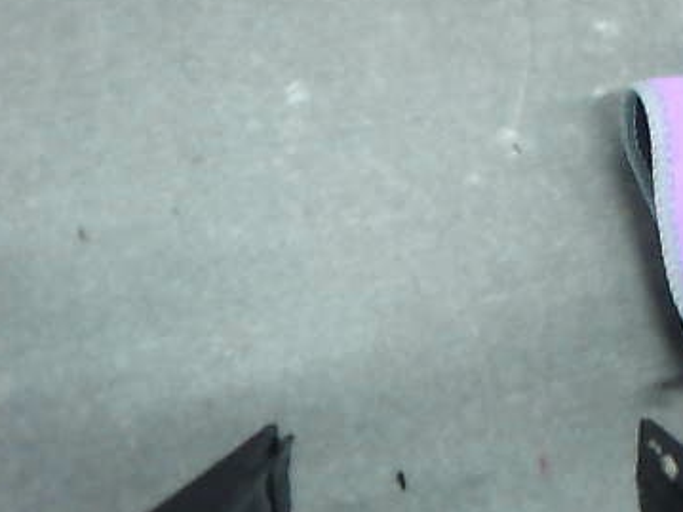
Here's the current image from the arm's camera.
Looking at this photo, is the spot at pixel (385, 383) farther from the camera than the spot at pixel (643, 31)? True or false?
false
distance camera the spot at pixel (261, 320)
27.7 centimeters
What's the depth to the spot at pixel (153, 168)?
29.7 centimeters
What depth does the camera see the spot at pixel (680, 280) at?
27.6 centimeters
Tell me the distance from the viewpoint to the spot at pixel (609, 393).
27.1 centimeters
